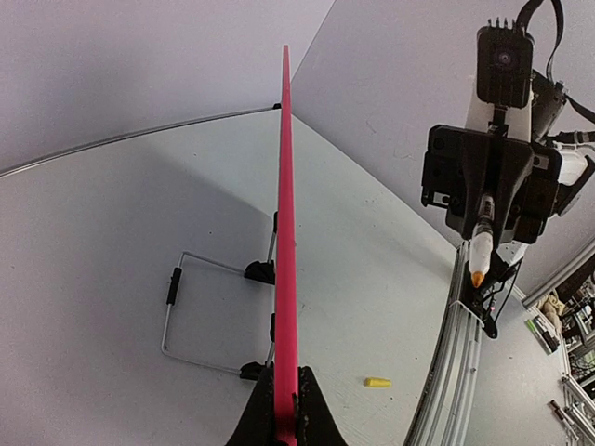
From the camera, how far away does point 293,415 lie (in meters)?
0.068

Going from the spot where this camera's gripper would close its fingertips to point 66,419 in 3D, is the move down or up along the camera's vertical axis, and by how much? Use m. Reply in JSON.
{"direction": "down", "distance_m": 0.151}

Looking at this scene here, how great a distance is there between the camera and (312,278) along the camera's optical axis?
1.706ft

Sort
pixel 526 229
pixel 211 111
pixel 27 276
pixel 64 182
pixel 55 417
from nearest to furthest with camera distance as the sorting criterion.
pixel 526 229 < pixel 55 417 < pixel 27 276 < pixel 64 182 < pixel 211 111

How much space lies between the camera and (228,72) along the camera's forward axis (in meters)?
0.723

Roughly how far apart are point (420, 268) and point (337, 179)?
304 millimetres

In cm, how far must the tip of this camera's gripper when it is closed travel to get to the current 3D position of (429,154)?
17.7

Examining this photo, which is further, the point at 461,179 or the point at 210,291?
the point at 210,291

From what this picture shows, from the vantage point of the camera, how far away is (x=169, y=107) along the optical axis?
0.646 metres

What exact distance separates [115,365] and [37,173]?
341 millimetres

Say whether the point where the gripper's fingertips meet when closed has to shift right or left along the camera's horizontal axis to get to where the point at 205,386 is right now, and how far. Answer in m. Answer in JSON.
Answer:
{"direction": "left", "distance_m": 0.096}

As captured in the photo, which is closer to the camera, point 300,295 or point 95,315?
point 95,315

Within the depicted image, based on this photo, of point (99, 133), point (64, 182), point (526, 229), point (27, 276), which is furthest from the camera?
point (99, 133)

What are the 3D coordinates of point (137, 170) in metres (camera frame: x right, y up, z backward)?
(-0.269, 0.083, -0.512)

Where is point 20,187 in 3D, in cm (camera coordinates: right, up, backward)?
(-41.6, 4.7, -36.7)

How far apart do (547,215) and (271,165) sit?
59.5 centimetres

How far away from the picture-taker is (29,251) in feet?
1.036

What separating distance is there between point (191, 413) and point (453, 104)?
892 mm

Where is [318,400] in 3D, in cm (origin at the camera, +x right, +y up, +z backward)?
(0.7, -4.7, -7.2)

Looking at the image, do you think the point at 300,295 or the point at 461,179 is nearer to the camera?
the point at 461,179

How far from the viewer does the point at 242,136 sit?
29.42 inches

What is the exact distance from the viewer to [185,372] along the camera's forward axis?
32.0 cm

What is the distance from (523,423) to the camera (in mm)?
448

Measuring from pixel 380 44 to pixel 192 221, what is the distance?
72.8 centimetres

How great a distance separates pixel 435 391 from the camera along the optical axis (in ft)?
1.431

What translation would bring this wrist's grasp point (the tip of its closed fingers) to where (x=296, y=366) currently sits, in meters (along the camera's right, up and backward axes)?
(0.001, 0.012, 0.016)

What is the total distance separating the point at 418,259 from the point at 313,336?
0.397 m
